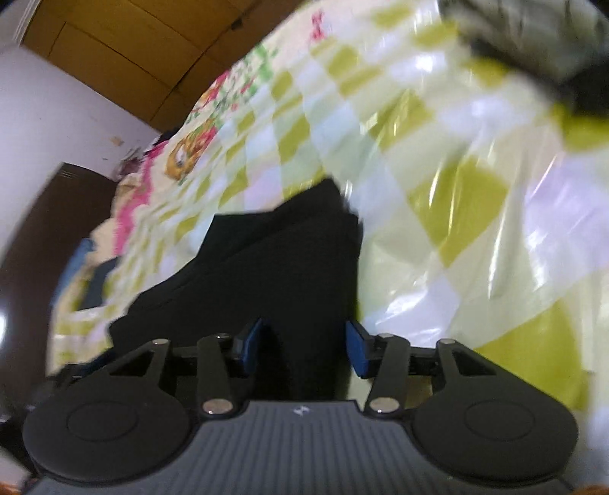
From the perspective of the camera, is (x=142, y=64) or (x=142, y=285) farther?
(x=142, y=64)

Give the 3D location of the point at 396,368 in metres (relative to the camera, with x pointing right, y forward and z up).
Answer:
(0.028, 0.072, -0.032)

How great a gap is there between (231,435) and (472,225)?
134 millimetres

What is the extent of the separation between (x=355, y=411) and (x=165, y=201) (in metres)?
0.763

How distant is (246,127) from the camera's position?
497 millimetres

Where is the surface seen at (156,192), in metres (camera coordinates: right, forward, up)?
(-0.518, 0.912, 0.228)

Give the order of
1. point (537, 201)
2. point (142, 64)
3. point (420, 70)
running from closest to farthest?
1. point (537, 201)
2. point (420, 70)
3. point (142, 64)

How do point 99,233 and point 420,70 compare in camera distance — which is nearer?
point 420,70

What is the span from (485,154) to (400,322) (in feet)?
0.360

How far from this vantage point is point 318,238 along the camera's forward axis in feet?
0.533

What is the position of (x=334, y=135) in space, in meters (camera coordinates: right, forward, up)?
(0.035, 0.258, 0.118)

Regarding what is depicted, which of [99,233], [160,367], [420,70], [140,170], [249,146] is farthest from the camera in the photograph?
[140,170]

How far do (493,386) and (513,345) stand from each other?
1.85 inches

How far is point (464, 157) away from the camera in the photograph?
14.4cm

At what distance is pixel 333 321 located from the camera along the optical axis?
0.136 metres

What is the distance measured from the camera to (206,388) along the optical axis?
0.062m

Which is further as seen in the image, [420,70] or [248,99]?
[248,99]

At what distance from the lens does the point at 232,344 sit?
0.312 feet

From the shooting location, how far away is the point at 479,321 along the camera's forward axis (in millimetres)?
98

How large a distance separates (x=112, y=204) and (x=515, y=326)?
5.593 ft

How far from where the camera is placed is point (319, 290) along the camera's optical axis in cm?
14.6

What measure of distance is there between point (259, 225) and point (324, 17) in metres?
0.652

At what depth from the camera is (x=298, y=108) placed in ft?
1.173
